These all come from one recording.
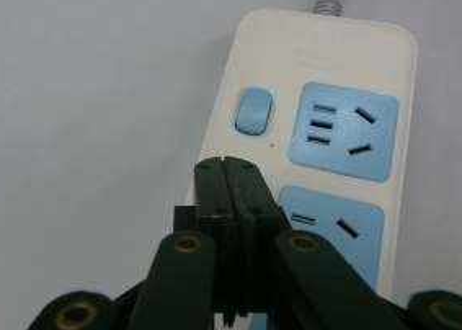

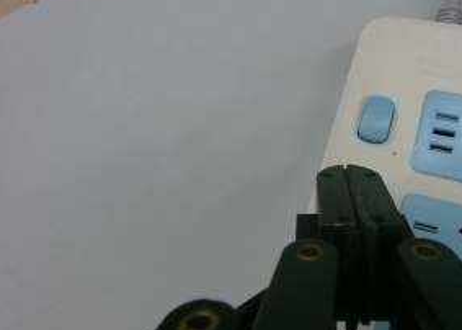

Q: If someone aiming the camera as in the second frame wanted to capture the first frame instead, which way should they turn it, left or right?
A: right
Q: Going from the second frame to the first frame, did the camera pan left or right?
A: right
